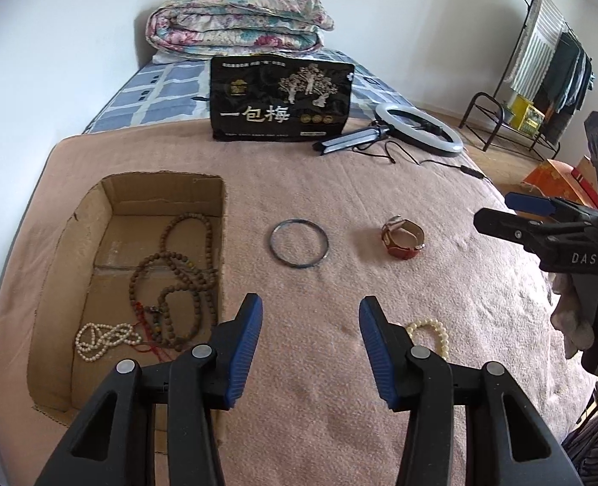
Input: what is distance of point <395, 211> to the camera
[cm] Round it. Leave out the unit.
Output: 37
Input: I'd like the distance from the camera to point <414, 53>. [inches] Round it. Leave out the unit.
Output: 52
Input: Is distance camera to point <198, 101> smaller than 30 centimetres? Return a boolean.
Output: false
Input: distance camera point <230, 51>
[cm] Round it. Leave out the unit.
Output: 81
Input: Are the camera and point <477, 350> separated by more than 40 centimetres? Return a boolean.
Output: false
